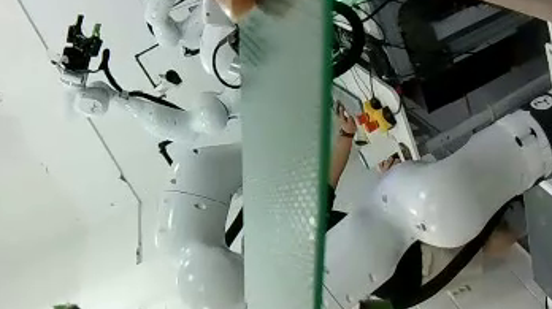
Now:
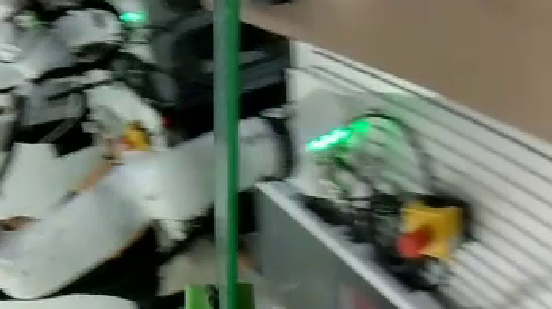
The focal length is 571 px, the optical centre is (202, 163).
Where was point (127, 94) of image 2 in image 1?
[361, 72]
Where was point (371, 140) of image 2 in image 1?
out of view
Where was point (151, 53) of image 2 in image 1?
[377, 26]
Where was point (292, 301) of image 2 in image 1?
out of view
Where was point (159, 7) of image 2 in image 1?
out of view
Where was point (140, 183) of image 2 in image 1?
[408, 204]
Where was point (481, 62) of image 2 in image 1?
out of view
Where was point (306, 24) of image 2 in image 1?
out of view
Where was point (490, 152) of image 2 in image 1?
out of view
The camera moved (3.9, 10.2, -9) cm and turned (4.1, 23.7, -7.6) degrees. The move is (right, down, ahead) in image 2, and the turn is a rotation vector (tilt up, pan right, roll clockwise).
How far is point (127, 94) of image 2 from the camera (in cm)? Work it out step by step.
Match in image 1: (361, 72)
Lens distortion: too large to triangulate
Estimated depth ≈ 234.9 cm
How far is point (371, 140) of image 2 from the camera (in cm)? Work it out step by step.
Match in image 1: out of view, so can't triangulate
Estimated depth ≈ 93.3 cm
